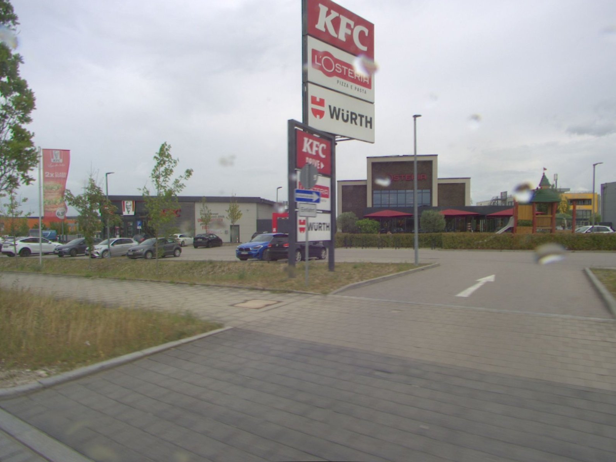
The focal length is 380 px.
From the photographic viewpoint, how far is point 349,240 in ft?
107

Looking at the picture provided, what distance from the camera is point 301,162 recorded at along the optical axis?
11.2 metres

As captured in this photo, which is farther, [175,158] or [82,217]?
[82,217]

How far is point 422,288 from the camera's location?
9.17 meters

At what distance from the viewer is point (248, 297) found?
8.47 meters

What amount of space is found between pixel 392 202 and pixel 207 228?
2459 cm

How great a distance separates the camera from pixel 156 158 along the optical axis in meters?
17.9

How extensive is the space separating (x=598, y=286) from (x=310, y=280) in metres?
6.78

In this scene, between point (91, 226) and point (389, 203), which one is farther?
point (389, 203)

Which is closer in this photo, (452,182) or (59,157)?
(59,157)

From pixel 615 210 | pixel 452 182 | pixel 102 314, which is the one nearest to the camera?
pixel 102 314

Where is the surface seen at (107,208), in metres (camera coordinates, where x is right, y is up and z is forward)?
(-13.93, 1.54, 26.82)

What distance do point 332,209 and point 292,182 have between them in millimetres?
2362

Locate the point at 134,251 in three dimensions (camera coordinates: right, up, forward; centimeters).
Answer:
(-1161, -132, 2568)

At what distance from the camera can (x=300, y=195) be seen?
9040 mm

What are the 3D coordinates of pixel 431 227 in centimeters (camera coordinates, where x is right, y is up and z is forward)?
(976, 29, 2956)

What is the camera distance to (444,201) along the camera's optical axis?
140ft

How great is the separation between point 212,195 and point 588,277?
45.1 meters

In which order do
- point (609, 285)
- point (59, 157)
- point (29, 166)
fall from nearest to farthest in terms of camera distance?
point (29, 166) < point (609, 285) < point (59, 157)

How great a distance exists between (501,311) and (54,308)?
777cm

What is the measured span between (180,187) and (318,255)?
7930mm

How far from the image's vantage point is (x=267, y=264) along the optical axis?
63.2 feet

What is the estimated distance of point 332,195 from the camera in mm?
12825
